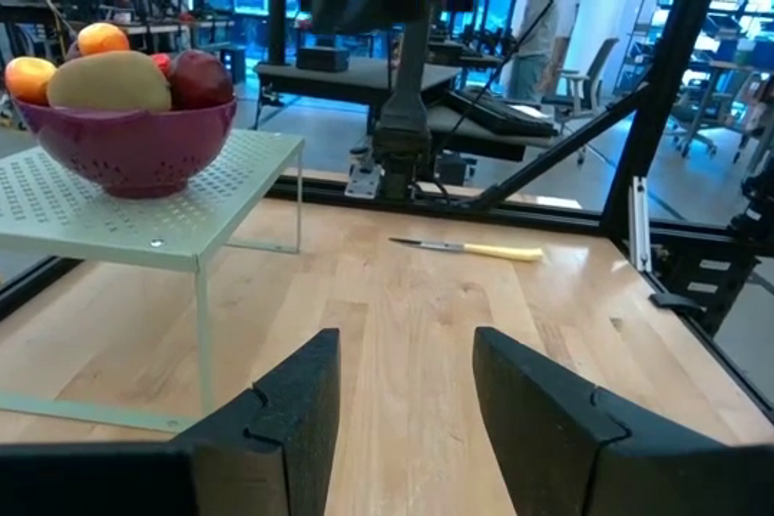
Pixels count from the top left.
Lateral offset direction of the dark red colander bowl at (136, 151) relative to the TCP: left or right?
left
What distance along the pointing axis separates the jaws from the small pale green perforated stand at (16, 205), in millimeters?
219 millimeters
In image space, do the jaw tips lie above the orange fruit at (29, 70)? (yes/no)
no
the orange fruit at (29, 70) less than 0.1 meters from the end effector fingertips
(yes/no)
no
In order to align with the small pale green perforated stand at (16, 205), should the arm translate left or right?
left
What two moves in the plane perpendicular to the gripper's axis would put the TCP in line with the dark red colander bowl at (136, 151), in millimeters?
156 millimeters left; 21 millimeters up
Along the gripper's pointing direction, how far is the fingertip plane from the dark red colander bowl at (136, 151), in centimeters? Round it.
21 centimeters
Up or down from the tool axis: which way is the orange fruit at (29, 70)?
up
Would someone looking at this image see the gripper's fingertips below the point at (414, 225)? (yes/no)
yes
